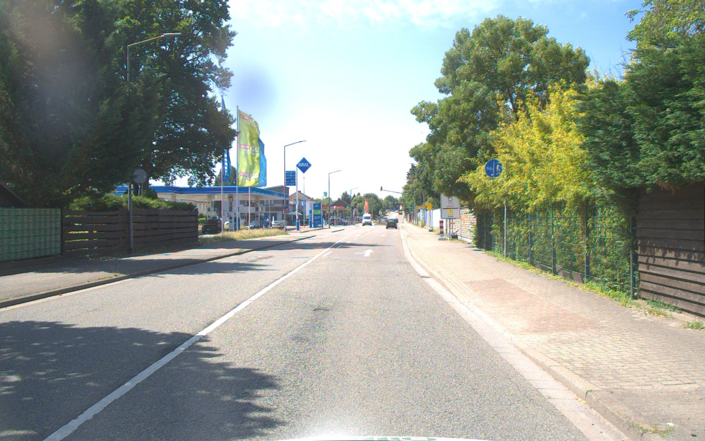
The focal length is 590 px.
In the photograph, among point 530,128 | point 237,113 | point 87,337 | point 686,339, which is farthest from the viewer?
point 237,113

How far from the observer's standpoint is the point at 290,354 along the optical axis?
22.8ft

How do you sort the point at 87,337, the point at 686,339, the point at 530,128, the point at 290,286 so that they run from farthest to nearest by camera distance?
the point at 530,128
the point at 290,286
the point at 87,337
the point at 686,339

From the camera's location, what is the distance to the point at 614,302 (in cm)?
978

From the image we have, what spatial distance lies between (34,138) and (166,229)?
14100 mm

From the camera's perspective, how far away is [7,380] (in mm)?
5924

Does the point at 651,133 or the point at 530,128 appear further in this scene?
the point at 530,128

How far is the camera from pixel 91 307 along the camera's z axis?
10.6 metres

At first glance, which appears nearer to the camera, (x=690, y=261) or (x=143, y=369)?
(x=143, y=369)

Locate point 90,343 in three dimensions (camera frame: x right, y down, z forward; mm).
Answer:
(-3428, 1538, 7582)

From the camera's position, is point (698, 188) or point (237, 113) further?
point (237, 113)

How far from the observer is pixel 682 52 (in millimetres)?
7147

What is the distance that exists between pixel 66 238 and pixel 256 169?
2866 centimetres

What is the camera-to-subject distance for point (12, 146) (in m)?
16.8

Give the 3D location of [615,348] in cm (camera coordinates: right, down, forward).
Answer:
(296, 144, 682)

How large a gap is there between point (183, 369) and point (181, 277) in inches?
408

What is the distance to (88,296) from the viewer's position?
12.4m

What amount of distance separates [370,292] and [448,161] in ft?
46.2

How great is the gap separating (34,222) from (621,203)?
1629cm

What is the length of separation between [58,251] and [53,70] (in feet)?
18.2

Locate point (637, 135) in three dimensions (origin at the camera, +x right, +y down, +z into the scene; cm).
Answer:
(401, -111, 849)

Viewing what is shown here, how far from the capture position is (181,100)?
33.3 m

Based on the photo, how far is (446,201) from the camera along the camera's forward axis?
126 ft
